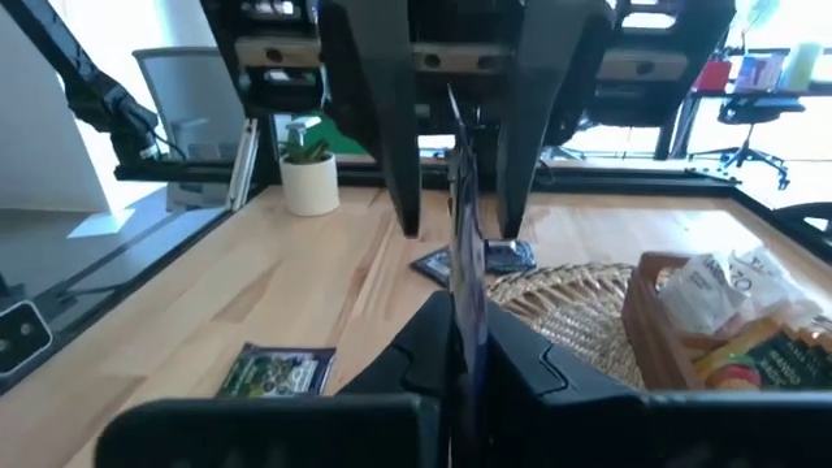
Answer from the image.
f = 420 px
Q1. Align with the wooden box at pixel <668, 349>: left or right?
A1. Right.

Q2. What is the remaining forward travel for the fingers to reach the wooden box at pixel <668, 349> (mm)?
A2. 131mm.

Q3. Tool frame: the wooden box at pixel <668, 349>'s up/down offset from the tool axis (mm)?
A3. Down by 107mm.

